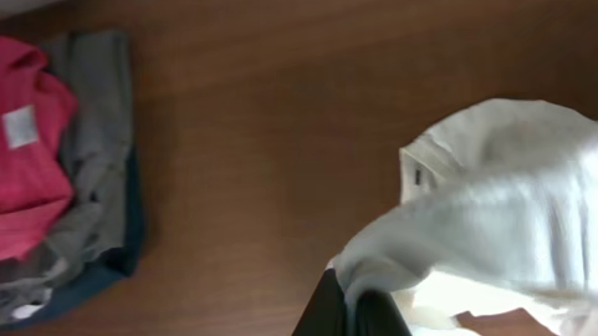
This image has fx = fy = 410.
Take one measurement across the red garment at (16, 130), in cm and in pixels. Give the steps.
Actual size: about 22.0 cm
Opposite edges: (16, 41), (16, 258)
Size in the image = 258 - 41 = 217 px
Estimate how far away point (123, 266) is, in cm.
40.2
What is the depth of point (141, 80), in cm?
46.0
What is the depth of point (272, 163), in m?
0.42
